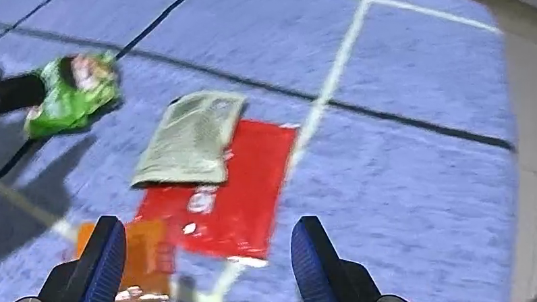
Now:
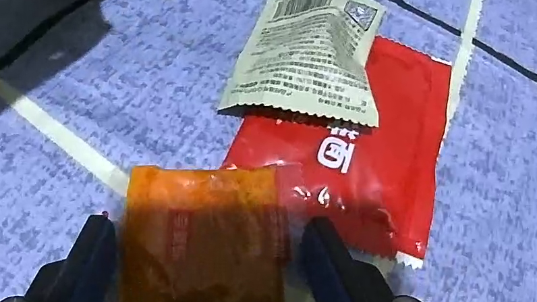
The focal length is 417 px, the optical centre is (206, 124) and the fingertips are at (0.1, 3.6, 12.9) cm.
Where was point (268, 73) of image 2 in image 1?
[155, 160]
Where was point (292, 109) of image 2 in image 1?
[167, 180]
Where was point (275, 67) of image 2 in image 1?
[160, 155]
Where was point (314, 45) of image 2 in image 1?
[184, 137]
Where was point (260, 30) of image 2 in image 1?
[159, 131]
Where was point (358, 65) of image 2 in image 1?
[219, 143]
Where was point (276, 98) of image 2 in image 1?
[157, 174]
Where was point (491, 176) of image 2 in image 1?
[327, 199]
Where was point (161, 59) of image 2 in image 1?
[98, 159]
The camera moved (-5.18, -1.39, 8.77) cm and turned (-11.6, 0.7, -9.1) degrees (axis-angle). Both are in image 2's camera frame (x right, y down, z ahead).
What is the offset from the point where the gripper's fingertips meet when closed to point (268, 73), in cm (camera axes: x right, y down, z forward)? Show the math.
Same point in image 1: (155, 160)
Lens distortion: small
With the camera's turn undone = (155, 160) rotated by (11.6, -0.7, 9.1) degrees = (151, 67)
Shift in x = 151 − 268 = -117 px
Pixels from centre = 151 − 206 = -55 px
Depth = (focal length × move right − pixels from centre × move ahead) ÷ shift = (417 × (-5.18) − (-55) × 8.77) ÷ (-117) = (-2160.06 − (-482.35)) ÷ (-117) = -1677.71 ÷ (-117) = 14.3 cm
Right of the camera = (x − centre x) × depth ÷ focal length = (268 − 206) × 14.3 ÷ 417 = 2.1 cm
Down from the camera = (y − centre y) × depth ÷ focal length = (73 − 124) × 14.3 ÷ 417 = -1.7 cm
Offset = (right, down, depth) − fingertips = (2.1, -1.7, 14.3) − (0.1, 3.6, 12.9) = (2.0, -5.3, 1.4) cm
Between the fingers? no
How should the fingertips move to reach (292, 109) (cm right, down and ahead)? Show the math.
Same point in image 1: (167, 180)
Lens distortion: small
With the camera's turn undone = (167, 180) rotated by (11.6, -0.7, 9.1) degrees = (160, 88)
Shift in x = 160 − 292 = -132 px
Pixels from centre = 160 − 206 = -46 px
Depth = (focal length × move right − pixels from centre × move ahead) ÷ shift = (417 × (-5.18) − (-46) × 8.77) ÷ (-132) = (-2160.06 − (-403.42)) ÷ (-132) = -1756.64 ÷ (-132) = 13.3 cm
Right of the camera = (x − centre x) × depth ÷ focal length = (292 − 206) × 13.3 ÷ 417 = 2.7 cm
Down from the camera = (y − centre y) × depth ÷ focal length = (109 − 124) × 13.3 ÷ 417 = -0.5 cm
Offset = (right, down, depth) − fingertips = (2.7, -0.5, 13.3) − (0.1, 3.6, 12.9) = (2.6, -4.1, 0.4) cm
Between the fingers? no
